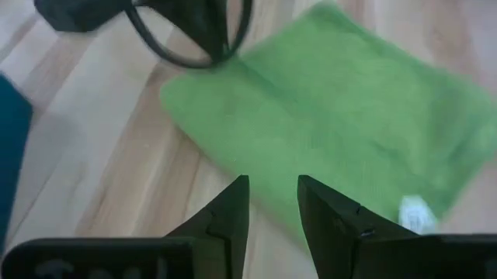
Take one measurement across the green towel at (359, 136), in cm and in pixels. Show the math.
Real size ≈ 21.2 cm
Endpoints: (260, 45), (443, 212)
Size in pixels = √((443 - 260)² + (212 - 45)²) = 248 px
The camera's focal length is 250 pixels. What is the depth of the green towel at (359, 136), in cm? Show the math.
Depth = focal length × real size / size in pixels = 250 × 21.2 / 248 = 21.4 cm
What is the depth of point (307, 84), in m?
0.23
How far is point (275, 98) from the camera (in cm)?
22.7
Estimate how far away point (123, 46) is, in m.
0.28
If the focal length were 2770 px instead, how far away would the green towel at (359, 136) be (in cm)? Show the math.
Depth = focal length × real size / size in pixels = 2770 × 21.2 / 248 = 236.8 cm
